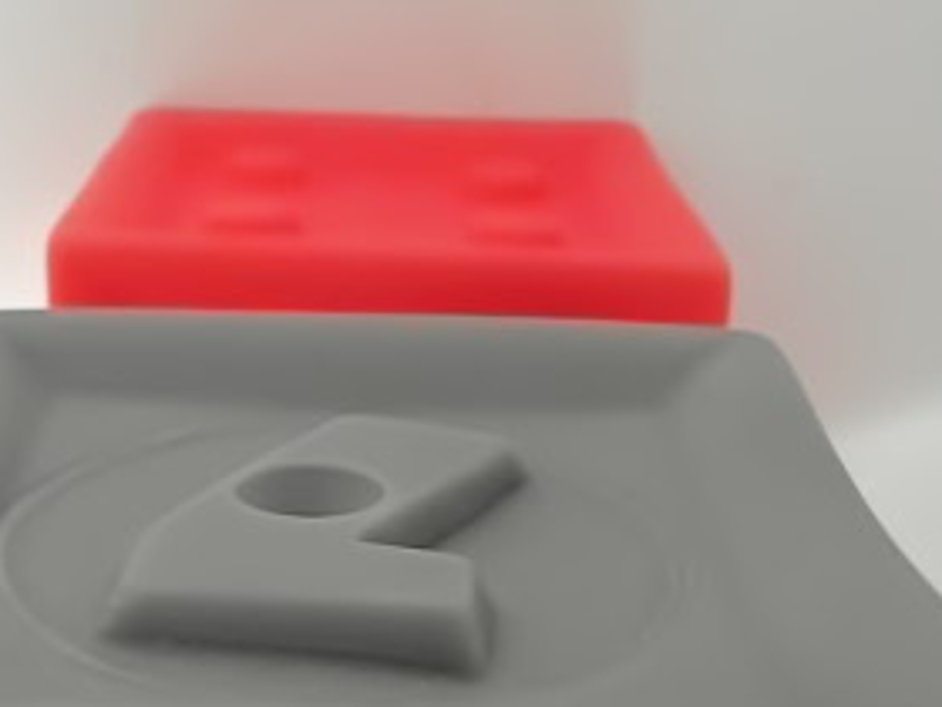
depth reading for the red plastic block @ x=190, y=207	5.8 inches
